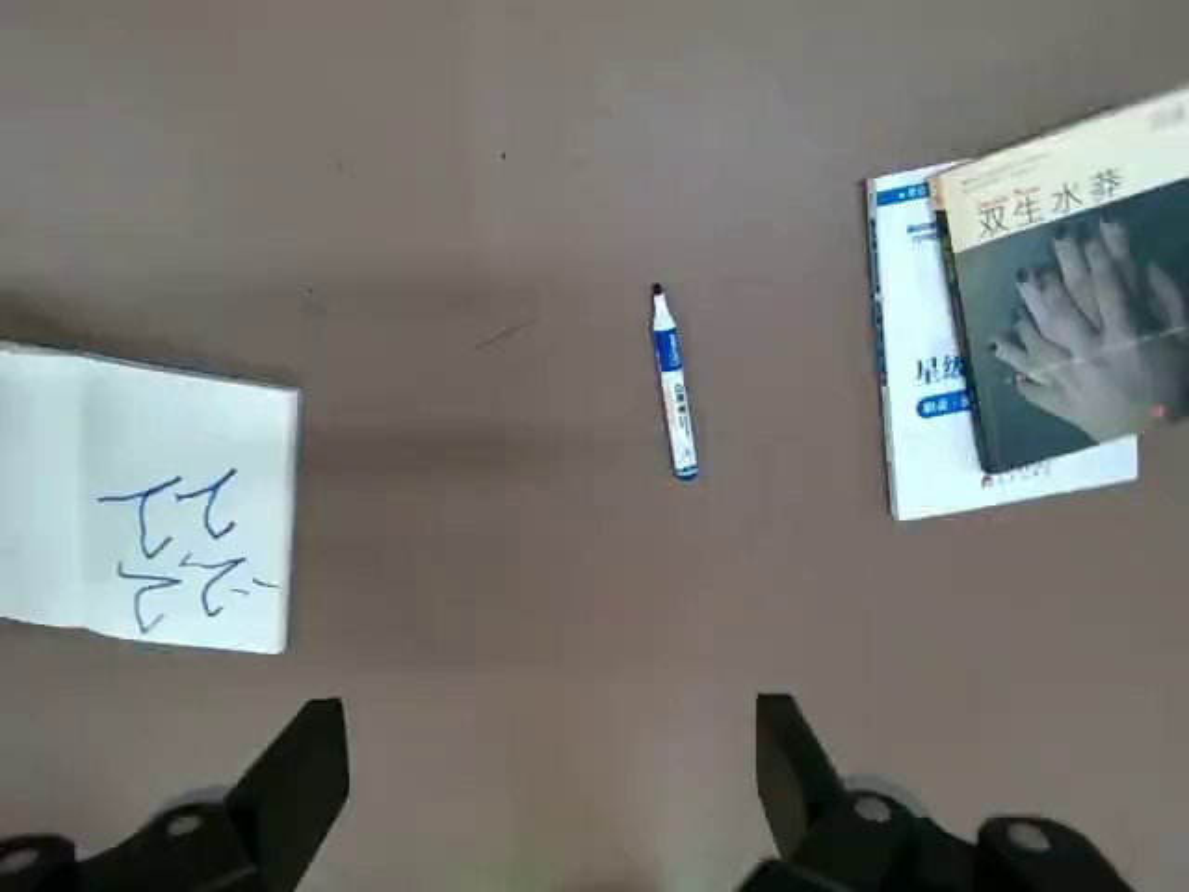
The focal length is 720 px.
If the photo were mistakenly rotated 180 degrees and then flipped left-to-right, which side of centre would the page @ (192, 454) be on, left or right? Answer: Left.
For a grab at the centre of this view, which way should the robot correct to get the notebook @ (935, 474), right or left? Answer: Right.
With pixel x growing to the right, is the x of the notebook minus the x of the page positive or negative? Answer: Positive.
